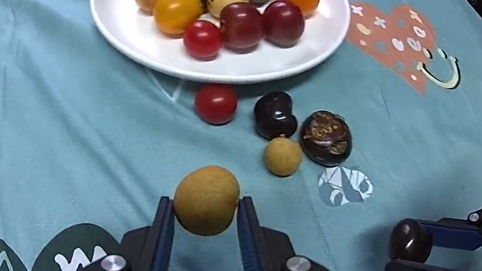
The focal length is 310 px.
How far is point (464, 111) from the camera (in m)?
0.26
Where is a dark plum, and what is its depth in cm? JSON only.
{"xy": [274, 115], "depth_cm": 22.0}
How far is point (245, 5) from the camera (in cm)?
24.4
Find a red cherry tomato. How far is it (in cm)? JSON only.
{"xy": [216, 103], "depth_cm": 22.4}
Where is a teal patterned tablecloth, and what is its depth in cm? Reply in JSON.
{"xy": [11, 107], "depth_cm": 23.7}
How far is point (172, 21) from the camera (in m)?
0.25
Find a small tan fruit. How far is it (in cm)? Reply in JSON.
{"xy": [283, 156], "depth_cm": 20.5}
